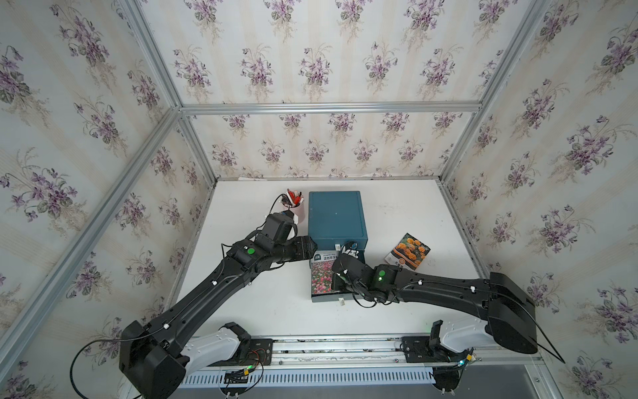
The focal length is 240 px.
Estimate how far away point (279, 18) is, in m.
0.764
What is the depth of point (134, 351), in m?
0.387
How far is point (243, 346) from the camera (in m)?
0.649
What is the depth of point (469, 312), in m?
0.466
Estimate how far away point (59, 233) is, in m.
0.539
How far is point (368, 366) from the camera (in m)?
0.727
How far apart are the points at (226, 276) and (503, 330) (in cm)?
51.1
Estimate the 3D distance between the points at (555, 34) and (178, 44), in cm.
115.3
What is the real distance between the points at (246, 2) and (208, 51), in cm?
19.8
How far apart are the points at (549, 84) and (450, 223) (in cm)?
57.6
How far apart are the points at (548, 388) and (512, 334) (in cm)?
54.0
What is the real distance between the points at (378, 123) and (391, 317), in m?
0.763
